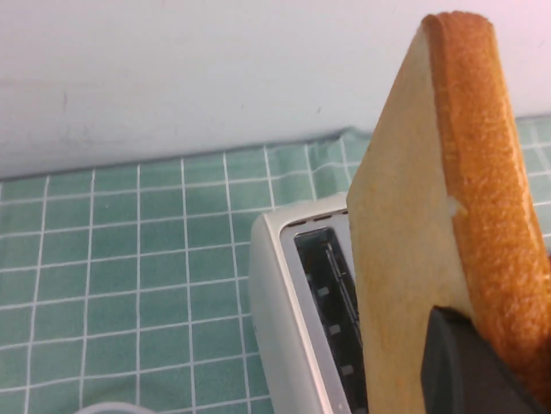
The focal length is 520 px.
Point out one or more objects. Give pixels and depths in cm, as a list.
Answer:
- toaster [285,287]: 32.4 cm

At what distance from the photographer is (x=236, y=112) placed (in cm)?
54.5

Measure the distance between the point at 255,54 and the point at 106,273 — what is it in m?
0.249

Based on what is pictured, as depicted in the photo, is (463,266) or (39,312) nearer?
(463,266)

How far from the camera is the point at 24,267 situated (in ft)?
1.635

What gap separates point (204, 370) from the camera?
0.451 metres

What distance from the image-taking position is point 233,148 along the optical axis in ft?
1.945

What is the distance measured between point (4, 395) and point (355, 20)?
0.437 meters

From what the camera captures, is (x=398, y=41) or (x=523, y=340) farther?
(x=398, y=41)

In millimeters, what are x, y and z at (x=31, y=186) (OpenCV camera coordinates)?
(-255, -22, 549)

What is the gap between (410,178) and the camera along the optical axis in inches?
5.12

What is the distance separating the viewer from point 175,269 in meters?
0.501

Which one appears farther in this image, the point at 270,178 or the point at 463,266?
the point at 270,178

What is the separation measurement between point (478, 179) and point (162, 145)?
499mm

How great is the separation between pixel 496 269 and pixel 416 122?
4.5cm

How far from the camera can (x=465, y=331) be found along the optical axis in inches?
3.91

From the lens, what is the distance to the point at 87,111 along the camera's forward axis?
0.514 meters

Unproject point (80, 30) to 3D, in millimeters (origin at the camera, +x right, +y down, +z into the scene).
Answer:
(-160, -145, 431)
